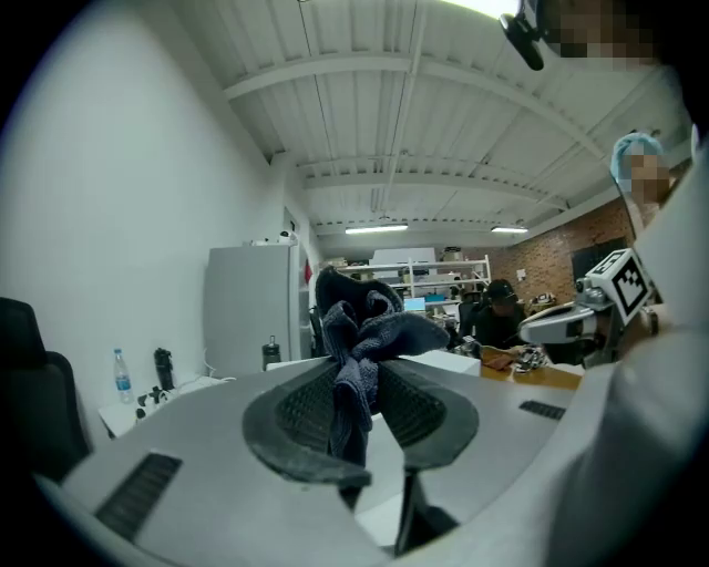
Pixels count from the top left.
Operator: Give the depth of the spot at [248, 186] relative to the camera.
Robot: Approximately 1265 millimeters
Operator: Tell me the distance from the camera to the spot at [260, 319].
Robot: Approximately 786 millimeters
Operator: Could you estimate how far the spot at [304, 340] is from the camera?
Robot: Approximately 912 millimeters
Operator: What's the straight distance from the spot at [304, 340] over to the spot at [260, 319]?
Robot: Approximately 273 millimeters
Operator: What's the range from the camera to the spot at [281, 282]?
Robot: Approximately 829 millimeters
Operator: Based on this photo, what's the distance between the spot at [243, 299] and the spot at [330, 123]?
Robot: Approximately 1836 millimeters
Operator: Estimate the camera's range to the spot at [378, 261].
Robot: Approximately 4181 millimeters
